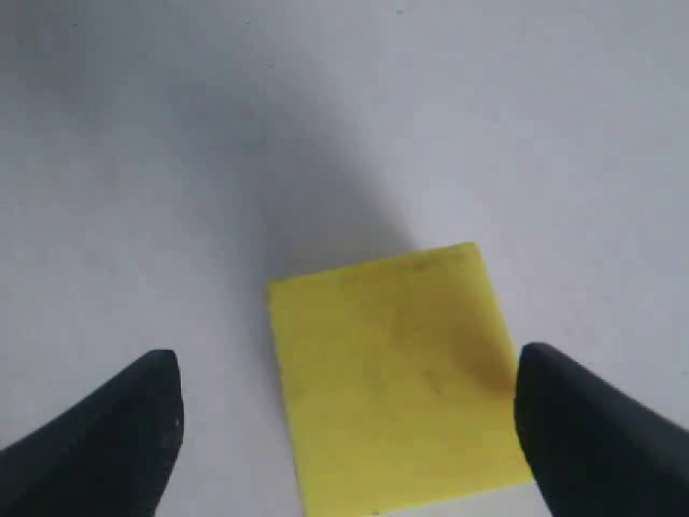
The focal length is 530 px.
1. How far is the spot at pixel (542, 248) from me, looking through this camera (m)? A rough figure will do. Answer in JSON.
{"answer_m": 0.21}
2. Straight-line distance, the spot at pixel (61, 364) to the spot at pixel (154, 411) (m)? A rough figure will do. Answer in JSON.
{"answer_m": 0.12}
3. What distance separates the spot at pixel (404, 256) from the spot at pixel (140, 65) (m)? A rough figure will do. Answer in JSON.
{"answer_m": 0.17}
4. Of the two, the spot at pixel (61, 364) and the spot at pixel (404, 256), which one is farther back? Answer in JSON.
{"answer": "spot at pixel (61, 364)"}
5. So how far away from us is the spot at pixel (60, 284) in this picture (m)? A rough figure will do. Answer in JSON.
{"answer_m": 0.21}
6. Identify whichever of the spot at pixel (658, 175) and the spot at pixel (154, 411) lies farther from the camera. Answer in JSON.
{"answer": "spot at pixel (658, 175)"}
